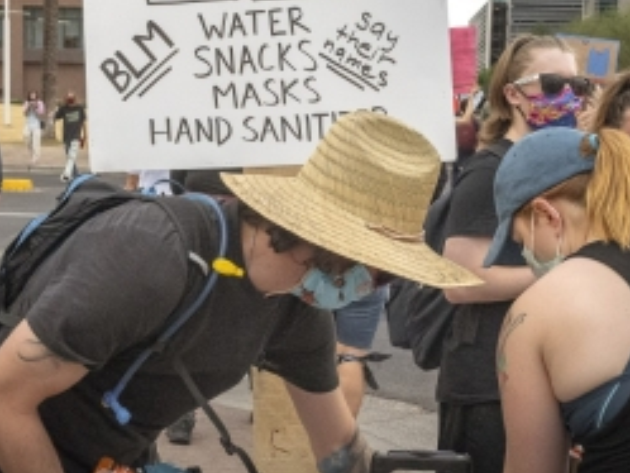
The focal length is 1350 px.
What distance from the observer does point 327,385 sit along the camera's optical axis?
2.97 meters

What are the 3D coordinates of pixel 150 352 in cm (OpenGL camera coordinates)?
(-31, -22, -251)

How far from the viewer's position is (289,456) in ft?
15.0

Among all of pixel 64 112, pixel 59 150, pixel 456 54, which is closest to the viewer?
pixel 456 54

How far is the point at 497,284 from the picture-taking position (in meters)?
3.65

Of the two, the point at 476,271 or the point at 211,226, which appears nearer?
the point at 211,226

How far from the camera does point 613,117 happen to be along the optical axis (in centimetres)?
424

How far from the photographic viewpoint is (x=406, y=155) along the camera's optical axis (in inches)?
105

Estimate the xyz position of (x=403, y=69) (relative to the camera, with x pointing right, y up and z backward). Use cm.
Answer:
(26, 48, -390)

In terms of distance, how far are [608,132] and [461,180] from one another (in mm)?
1292

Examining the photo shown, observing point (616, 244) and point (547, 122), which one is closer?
point (616, 244)

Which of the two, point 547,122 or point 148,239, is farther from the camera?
point 547,122

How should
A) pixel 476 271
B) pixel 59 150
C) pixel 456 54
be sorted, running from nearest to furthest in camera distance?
pixel 476 271
pixel 456 54
pixel 59 150

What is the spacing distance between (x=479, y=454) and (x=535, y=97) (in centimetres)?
114

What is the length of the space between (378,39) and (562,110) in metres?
0.61

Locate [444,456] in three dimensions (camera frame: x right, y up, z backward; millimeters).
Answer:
(232, -395, -2424)

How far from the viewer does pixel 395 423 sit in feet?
25.5

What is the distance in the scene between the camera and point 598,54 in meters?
12.2

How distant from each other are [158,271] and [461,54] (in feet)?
27.9

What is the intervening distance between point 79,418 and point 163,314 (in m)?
0.34

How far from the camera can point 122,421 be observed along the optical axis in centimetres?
256

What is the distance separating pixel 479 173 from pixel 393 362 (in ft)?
19.3

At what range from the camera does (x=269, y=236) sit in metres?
2.47
